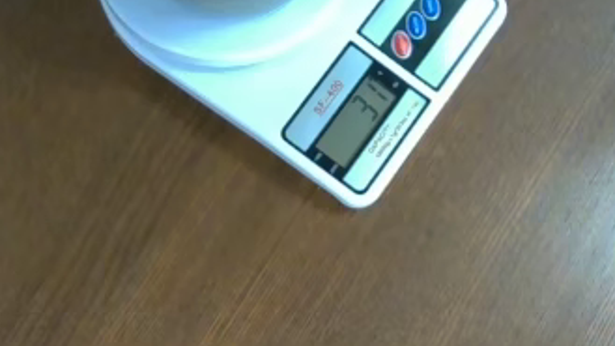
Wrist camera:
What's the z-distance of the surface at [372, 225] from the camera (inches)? 13.3 in
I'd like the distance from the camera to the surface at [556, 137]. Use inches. 14.0 in
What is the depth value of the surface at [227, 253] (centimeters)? 33.0 cm
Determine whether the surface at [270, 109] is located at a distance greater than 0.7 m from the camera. no
